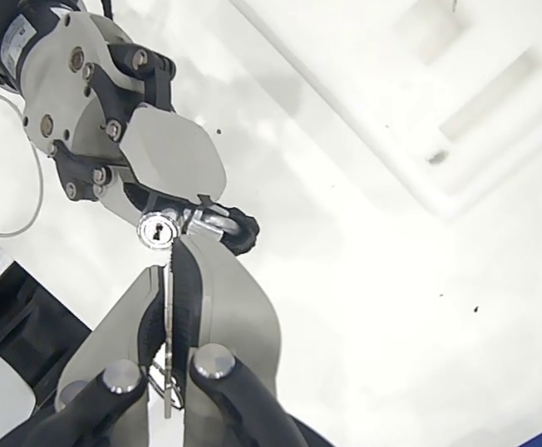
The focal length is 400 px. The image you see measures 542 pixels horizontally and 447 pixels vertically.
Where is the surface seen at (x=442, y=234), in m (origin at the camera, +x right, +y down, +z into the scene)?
(0.179, 0.014, 0.468)

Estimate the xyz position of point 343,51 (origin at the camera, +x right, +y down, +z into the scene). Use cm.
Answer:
(6.1, -15.2, 38.8)

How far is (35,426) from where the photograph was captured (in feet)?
0.202

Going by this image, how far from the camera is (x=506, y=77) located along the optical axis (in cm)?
40.1

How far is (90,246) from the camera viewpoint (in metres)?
0.451

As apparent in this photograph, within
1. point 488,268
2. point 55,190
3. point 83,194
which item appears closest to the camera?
point 83,194

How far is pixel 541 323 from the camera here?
19.50 inches

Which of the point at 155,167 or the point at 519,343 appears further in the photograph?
the point at 519,343

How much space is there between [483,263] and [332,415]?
0.836 ft

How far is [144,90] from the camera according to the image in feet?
0.606

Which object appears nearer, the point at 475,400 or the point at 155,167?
the point at 155,167

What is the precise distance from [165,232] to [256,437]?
0.351ft

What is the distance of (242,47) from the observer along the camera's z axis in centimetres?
41.4

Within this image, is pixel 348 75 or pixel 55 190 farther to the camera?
pixel 55 190

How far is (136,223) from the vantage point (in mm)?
186

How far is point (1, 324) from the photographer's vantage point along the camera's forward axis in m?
0.777

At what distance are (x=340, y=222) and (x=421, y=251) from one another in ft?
0.308

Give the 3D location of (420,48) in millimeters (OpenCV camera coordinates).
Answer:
(128, -153, 393)

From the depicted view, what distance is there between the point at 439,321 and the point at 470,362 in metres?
0.069

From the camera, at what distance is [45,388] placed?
79.9cm

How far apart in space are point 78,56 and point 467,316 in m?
0.477

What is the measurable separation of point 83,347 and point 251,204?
0.369m

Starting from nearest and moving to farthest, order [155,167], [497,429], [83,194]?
1. [155,167]
2. [83,194]
3. [497,429]
